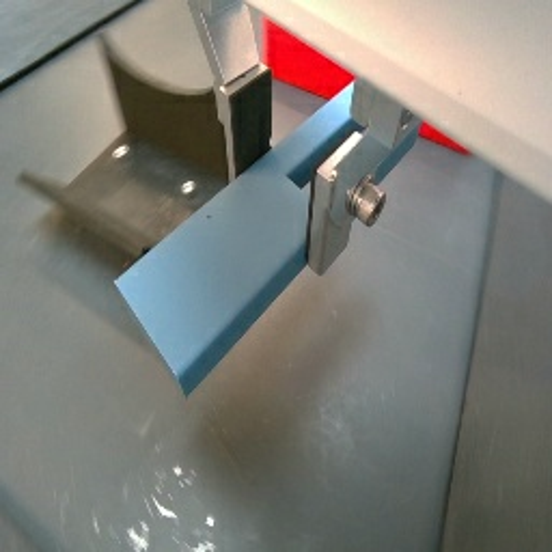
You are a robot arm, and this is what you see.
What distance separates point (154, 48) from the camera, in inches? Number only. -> 16.5
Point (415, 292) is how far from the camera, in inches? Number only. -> 9.7
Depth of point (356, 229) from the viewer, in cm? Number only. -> 27.5
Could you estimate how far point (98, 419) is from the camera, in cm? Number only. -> 20.0
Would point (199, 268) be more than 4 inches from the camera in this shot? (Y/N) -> Y.
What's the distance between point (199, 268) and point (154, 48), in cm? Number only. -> 38.6
